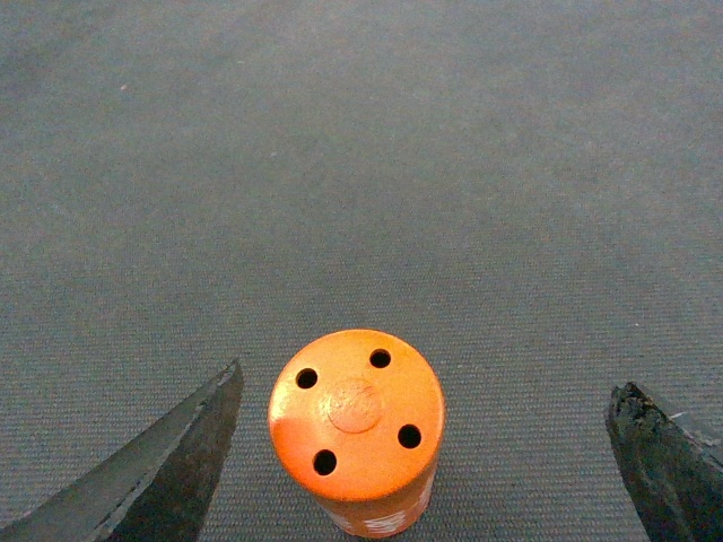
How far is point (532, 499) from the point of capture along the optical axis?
17.2 cm

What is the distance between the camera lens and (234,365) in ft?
0.349

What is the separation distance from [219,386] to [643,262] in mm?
232

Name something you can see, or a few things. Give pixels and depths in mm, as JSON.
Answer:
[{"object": "orange cap", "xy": [356, 424], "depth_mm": 112}]

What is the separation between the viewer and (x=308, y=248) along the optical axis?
0.262m

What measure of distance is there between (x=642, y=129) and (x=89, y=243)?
14.84 inches

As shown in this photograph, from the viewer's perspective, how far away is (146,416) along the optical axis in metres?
0.205

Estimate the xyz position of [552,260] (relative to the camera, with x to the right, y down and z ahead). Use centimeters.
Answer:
(9.9, -1.2, 24.5)

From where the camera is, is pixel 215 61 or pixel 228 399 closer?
pixel 228 399

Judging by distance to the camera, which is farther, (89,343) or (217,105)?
(217,105)

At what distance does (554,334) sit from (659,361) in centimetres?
4.6

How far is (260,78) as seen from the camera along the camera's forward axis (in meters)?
0.406

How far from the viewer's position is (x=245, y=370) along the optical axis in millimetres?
215

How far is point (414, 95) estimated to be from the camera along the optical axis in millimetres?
369

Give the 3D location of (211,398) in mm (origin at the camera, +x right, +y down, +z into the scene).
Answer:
(-31, 23, 89)

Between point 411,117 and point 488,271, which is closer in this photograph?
point 488,271

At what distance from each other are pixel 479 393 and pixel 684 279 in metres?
0.128

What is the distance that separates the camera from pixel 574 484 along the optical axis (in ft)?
0.573
